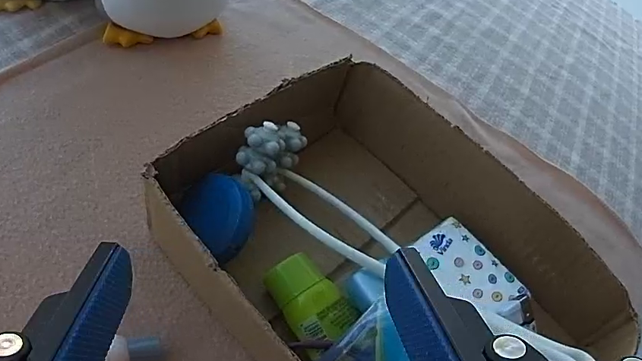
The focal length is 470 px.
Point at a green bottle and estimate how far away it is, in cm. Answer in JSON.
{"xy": [308, 299], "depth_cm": 22.1}
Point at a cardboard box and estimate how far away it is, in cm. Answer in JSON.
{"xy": [380, 147], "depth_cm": 32.1}
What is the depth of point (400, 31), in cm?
46.7
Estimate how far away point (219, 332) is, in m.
0.23
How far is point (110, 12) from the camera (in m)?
0.36
